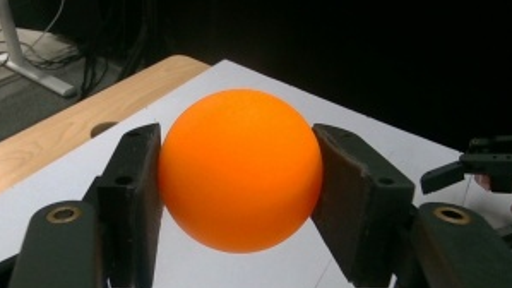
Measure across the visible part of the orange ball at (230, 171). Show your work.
True span ≈ 4.3 cm
Edges: (160, 171), (321, 171)
Span in pixels = 321 - 160 = 161 px
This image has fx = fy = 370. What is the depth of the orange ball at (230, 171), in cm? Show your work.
Distance = focal length * true span / span in pixels = 370 * 4.3 / 161 = 9.9 cm
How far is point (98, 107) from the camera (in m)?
0.54
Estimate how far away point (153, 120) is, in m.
0.49
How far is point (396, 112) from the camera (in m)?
1.14
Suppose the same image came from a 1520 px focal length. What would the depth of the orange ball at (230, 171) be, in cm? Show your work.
Distance = focal length * true span / span in pixels = 1520 * 4.3 / 161 = 40.6 cm
